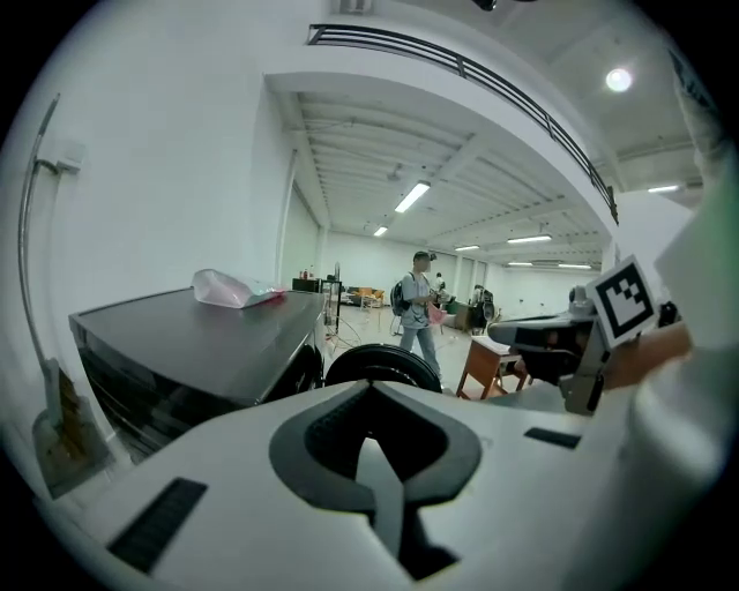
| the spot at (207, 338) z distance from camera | 19 centimeters |
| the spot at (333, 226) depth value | 488 centimeters |
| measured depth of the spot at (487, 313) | 408 centimeters |
